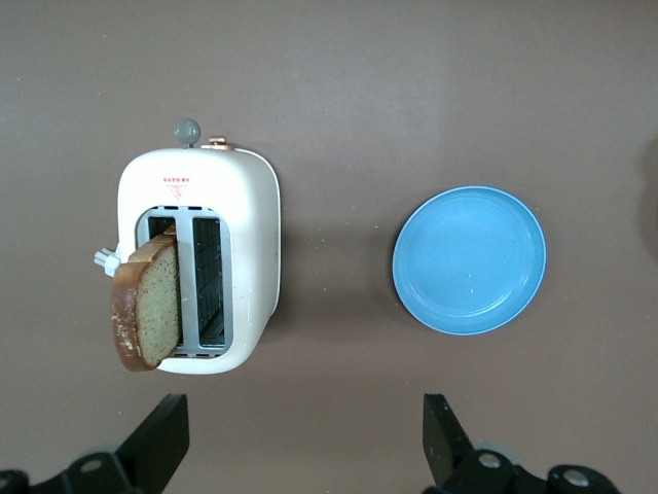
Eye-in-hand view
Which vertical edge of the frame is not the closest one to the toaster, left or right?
right
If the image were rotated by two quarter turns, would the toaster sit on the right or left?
right
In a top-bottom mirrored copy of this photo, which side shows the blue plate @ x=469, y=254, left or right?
right
